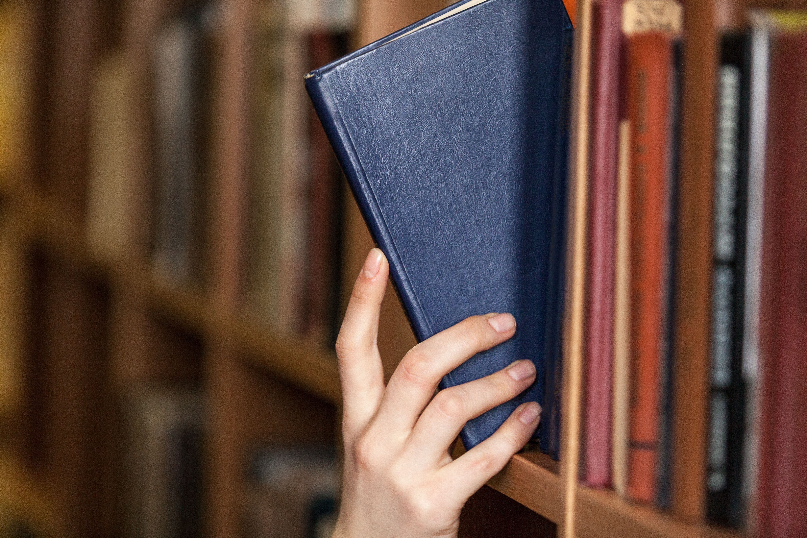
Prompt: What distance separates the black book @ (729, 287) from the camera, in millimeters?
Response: Approximately 406 mm.

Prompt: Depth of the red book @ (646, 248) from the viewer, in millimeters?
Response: Approximately 436 mm.

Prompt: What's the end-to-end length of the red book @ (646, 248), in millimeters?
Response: Approximately 183 mm.

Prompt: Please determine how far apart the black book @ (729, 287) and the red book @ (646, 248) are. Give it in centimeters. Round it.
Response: Approximately 4 cm.

